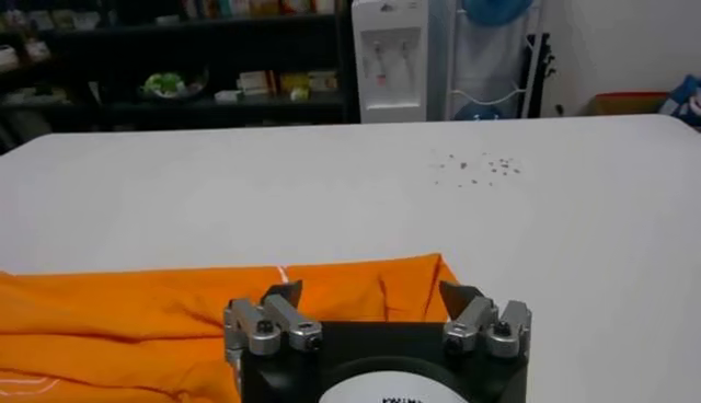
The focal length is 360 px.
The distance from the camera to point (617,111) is 1.72 meters.
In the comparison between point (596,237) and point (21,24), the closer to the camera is point (596,237).
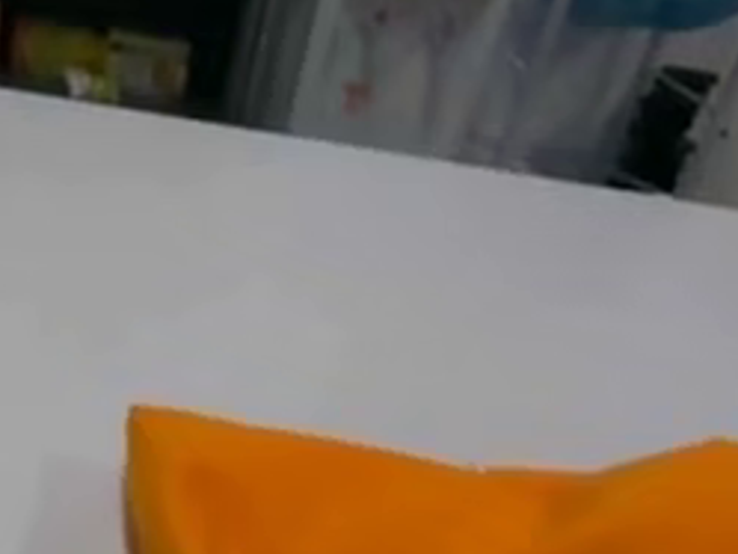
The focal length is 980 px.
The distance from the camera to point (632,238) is 0.60 meters.
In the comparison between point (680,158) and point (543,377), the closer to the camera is point (543,377).
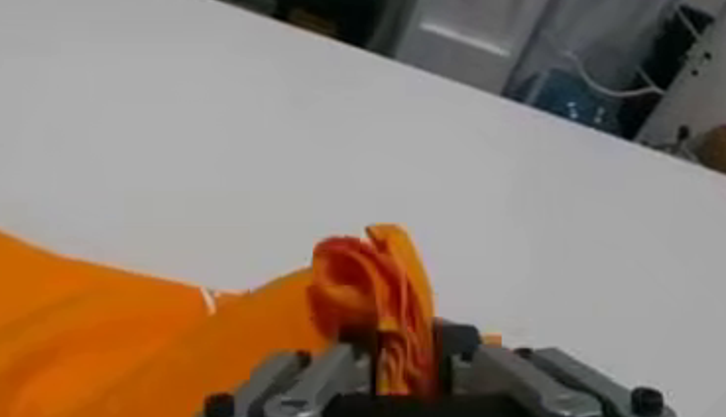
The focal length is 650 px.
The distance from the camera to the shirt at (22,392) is 0.26 meters.
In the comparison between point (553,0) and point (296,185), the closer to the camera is point (296,185).
